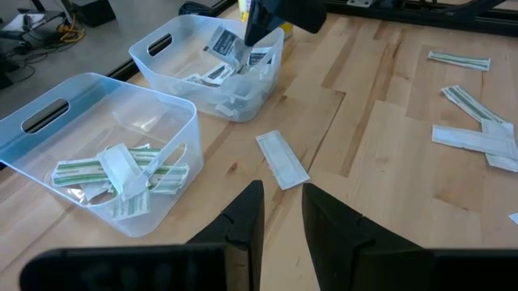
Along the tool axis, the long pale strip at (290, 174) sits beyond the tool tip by 0.181 metres.
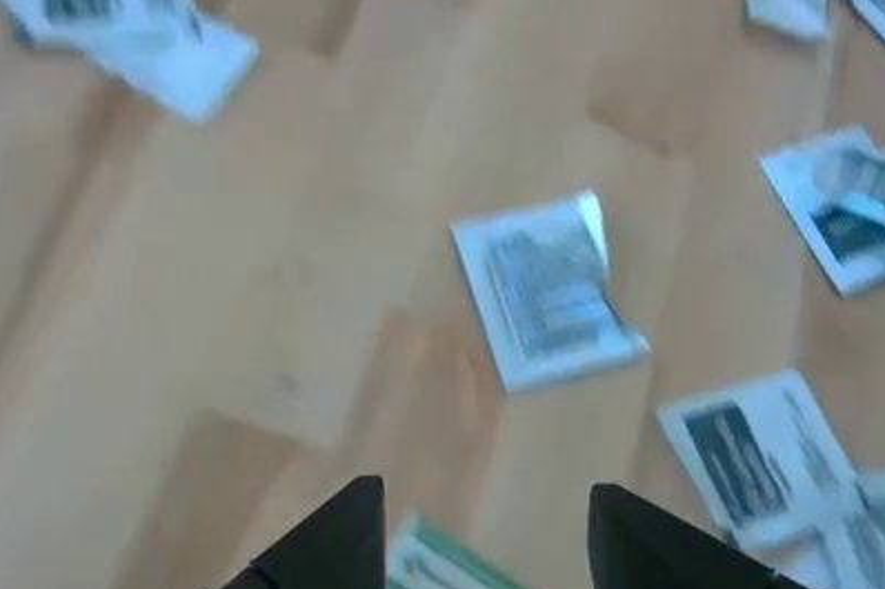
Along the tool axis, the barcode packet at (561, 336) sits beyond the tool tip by 0.122 metres.
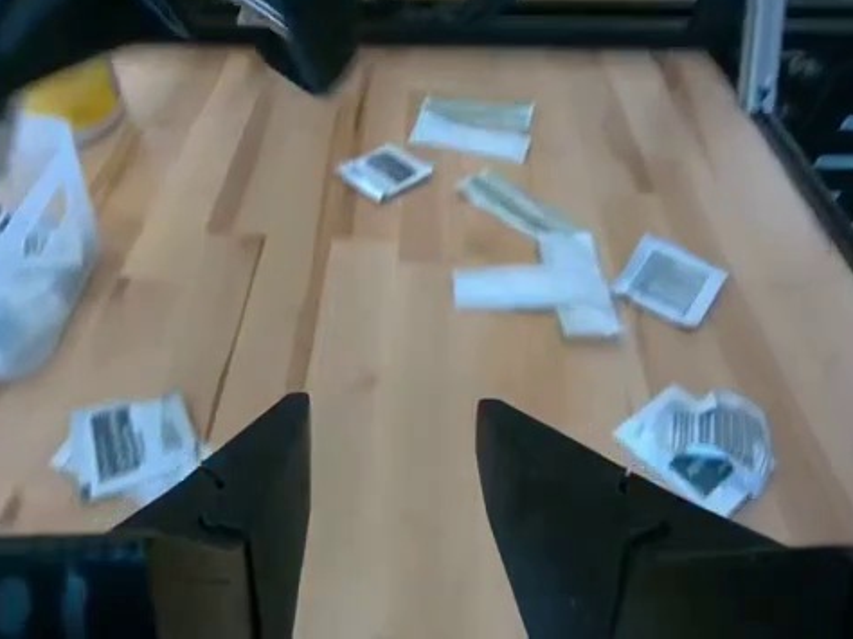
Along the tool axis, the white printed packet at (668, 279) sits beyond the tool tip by 0.237 metres.
